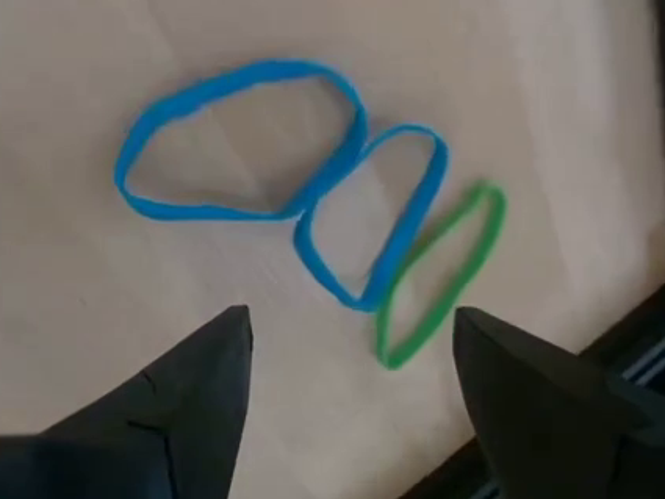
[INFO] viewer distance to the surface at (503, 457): 8.5 centimeters
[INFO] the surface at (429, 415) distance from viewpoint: 21.8 centimeters
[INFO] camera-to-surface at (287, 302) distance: 16.6 centimeters
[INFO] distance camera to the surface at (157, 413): 6.0 centimeters
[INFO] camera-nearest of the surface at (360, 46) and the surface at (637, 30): the surface at (360, 46)
